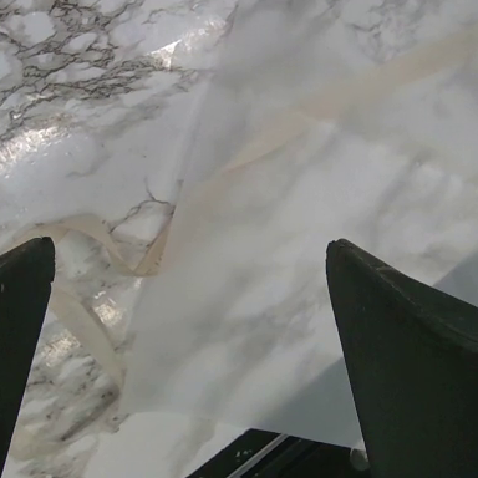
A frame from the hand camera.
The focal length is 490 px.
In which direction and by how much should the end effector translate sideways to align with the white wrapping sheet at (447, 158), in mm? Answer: right by 227
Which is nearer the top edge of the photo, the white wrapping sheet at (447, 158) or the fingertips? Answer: the white wrapping sheet at (447, 158)
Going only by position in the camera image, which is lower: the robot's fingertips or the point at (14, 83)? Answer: the robot's fingertips
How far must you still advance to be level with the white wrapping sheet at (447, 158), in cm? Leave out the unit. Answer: 22.8
